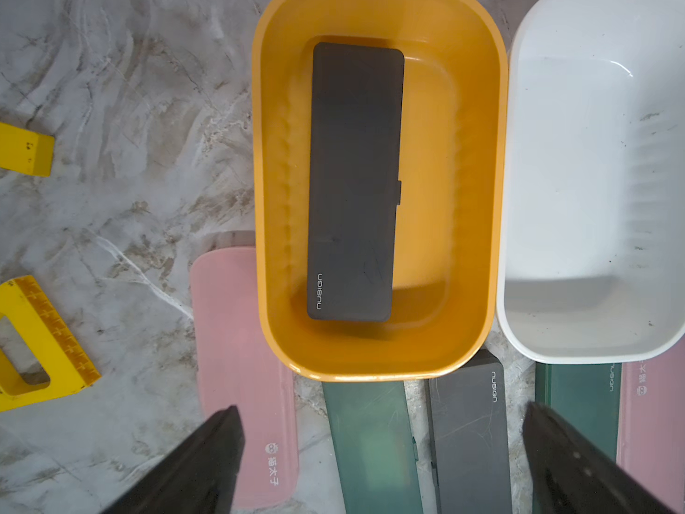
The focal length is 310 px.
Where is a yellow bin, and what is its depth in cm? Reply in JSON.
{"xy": [414, 16], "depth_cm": 21.6}
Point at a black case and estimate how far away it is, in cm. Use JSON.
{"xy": [358, 75], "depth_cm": 22.6}
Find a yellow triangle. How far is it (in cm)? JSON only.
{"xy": [14, 394], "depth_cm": 24.9}
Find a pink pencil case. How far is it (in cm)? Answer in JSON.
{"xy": [244, 377], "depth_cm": 26.2}
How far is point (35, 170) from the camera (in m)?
0.234
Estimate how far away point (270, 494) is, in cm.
27.4
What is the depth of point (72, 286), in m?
0.256
